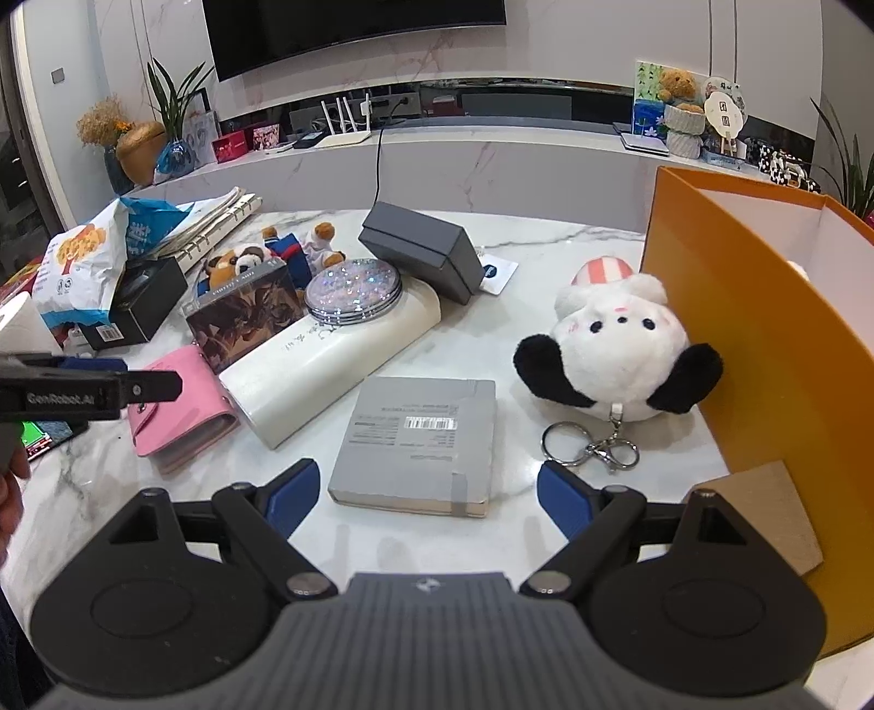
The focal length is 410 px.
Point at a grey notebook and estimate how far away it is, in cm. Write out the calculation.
Position in the image: (421, 437)
Edge pixels: (342, 440), (493, 449)
Apparent span = √((493 − 342)² + (449 − 440)²) = 151 px
Physical span ≈ 8.3 cm
Depth = focal length × physical span / apparent span = 410 × 8.3 / 151 = 22.5 cm
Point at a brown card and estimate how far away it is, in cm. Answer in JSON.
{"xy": [765, 514], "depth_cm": 12.1}
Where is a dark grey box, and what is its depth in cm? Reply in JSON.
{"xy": [426, 249], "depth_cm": 26.2}
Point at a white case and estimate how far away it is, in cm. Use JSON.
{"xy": [334, 361], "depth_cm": 25.2}
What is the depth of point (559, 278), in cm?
33.4
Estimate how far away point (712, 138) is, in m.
0.930
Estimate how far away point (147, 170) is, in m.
1.589
